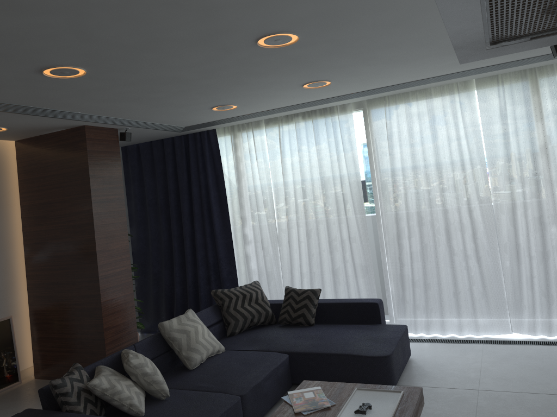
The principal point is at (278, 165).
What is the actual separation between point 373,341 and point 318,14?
2.85 meters

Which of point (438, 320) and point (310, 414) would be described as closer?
point (310, 414)

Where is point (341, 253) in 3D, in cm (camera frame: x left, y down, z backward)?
(-72, 99, -545)

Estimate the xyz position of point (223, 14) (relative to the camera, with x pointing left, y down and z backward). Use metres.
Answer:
(0.27, -0.75, -2.38)

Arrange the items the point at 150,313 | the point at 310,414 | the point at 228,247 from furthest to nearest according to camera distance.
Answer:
1. the point at 150,313
2. the point at 228,247
3. the point at 310,414

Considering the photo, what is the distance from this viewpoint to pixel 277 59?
3.29 m

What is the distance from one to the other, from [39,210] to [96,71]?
2645 mm

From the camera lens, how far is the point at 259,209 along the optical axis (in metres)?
5.85

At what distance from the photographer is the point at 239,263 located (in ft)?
19.7

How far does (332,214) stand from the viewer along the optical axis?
551 cm

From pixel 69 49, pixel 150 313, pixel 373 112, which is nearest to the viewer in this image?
pixel 69 49

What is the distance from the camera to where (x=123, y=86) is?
3502mm

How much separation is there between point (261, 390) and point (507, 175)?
3.03 m

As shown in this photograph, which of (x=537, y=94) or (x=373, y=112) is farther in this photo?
(x=373, y=112)

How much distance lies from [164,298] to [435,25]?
497 centimetres

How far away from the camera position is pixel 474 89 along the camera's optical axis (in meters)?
4.84

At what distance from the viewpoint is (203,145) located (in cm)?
612

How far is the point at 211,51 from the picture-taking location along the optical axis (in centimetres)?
293

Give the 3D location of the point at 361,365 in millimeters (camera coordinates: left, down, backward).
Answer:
(-663, 1590, -3813)

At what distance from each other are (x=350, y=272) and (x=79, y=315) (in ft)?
9.46

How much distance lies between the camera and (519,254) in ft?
15.1

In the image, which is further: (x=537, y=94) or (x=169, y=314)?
(x=169, y=314)

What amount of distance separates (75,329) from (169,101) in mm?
2553
